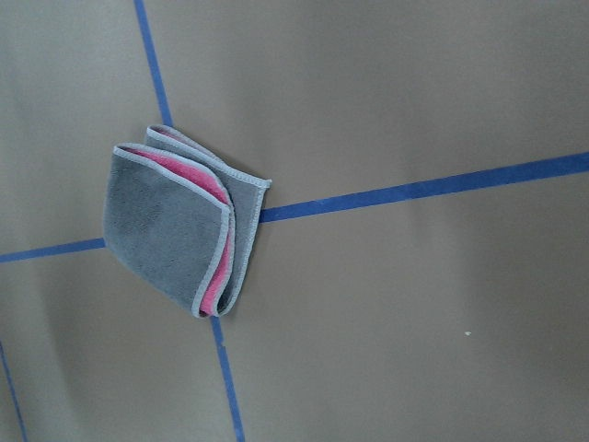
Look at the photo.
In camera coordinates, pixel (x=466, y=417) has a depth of 27.3 centimeters.
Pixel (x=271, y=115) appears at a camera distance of 30.1 centimeters.
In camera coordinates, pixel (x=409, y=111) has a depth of 25.6 centimeters.
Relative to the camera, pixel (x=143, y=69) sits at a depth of 35.1 centimeters.
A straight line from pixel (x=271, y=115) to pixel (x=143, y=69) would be 13.0 centimeters long.
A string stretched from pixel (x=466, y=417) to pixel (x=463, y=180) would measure 15.3 centimeters.
